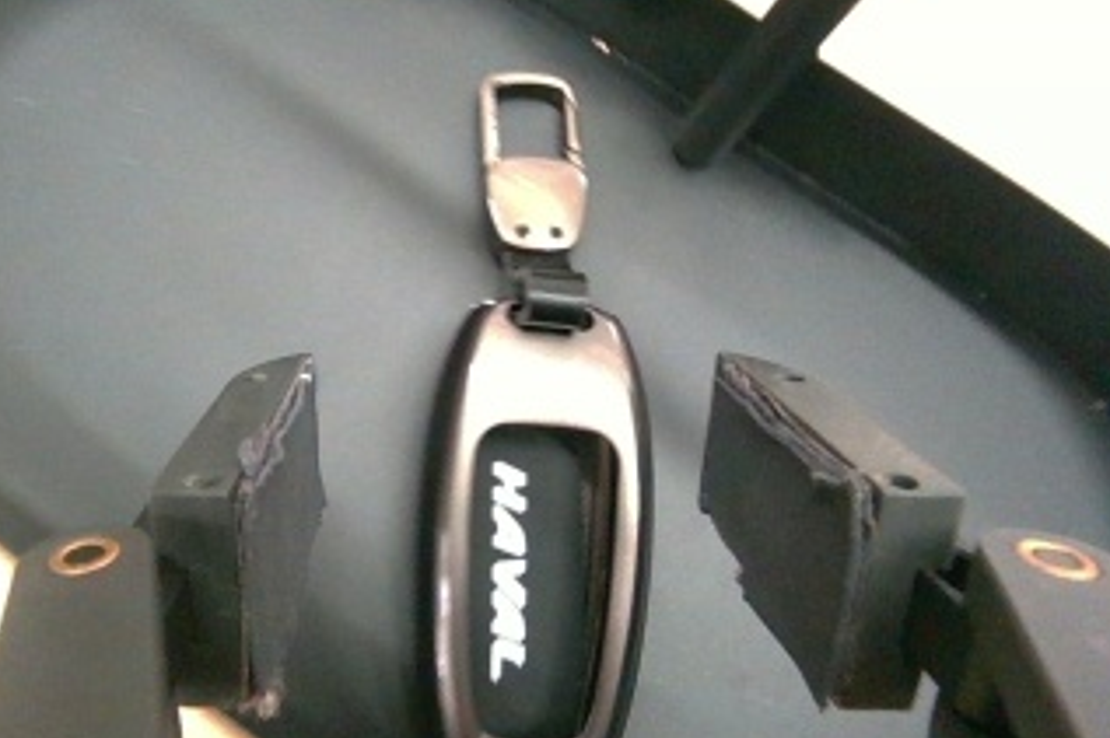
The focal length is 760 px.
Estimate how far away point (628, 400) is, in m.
0.14
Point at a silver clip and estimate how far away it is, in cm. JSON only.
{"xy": [533, 183], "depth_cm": 16.3}
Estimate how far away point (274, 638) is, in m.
0.08
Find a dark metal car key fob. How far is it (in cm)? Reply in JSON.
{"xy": [544, 424], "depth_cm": 13.1}
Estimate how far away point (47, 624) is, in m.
0.06
